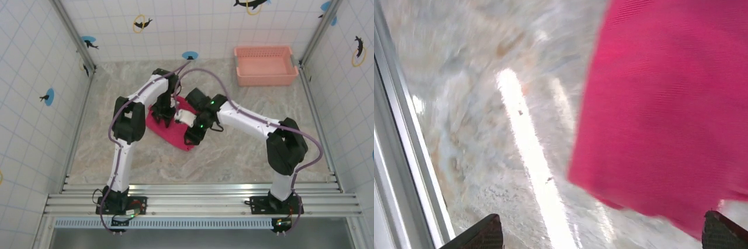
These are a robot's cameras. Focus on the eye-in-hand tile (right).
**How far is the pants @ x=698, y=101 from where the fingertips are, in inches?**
3.2 in.

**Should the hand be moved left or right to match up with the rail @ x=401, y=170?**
Left.

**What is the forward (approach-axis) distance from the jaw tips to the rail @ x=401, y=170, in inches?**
5.2 in.

